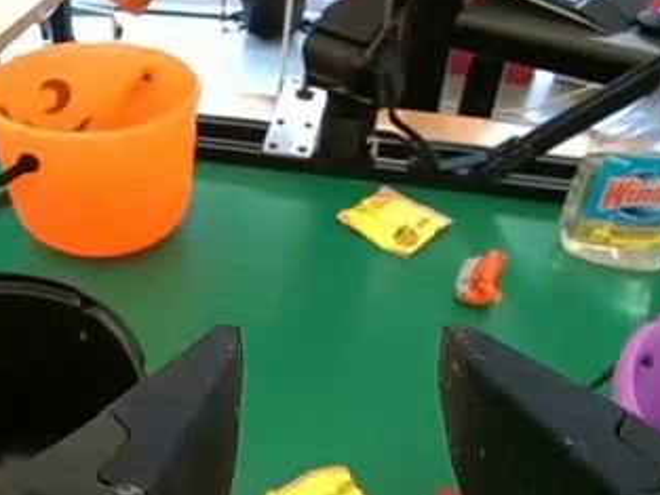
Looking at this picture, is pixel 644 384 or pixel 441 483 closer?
pixel 644 384

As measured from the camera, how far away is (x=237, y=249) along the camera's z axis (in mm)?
590

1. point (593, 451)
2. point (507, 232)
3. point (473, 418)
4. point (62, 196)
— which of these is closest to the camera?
point (593, 451)

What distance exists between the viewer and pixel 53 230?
524mm

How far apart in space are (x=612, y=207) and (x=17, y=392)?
482mm

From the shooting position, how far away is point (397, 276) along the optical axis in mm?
587

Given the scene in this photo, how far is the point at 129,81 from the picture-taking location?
602 mm

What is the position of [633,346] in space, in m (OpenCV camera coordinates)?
(0.148, 0.049, 0.353)

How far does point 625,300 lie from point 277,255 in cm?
29.3

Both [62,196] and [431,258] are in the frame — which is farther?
[431,258]

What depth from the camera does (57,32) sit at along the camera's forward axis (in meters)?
2.091

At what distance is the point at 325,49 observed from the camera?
2.025 ft

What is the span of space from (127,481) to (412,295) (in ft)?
1.696

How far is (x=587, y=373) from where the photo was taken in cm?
52.4

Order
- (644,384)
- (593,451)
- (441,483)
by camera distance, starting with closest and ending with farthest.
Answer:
(593,451)
(644,384)
(441,483)

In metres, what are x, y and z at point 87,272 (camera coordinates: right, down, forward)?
(-0.199, 0.021, 0.541)

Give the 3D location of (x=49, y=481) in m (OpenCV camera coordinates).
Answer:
(-0.025, 0.021, 0.058)

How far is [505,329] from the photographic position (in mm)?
550

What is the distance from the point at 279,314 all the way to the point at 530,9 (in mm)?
648

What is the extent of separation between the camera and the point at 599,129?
1.967 ft

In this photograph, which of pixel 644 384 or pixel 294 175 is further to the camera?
pixel 294 175

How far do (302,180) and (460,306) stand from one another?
0.707 feet

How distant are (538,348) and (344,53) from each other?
0.978 ft
